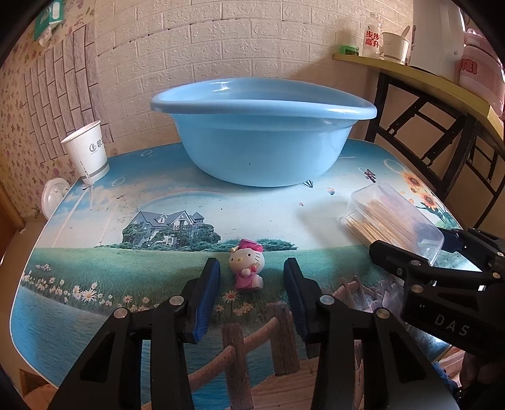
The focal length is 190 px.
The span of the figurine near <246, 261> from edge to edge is 2 cm.
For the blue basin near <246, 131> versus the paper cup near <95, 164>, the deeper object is the paper cup.
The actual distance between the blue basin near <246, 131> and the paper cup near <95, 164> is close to 24 cm.
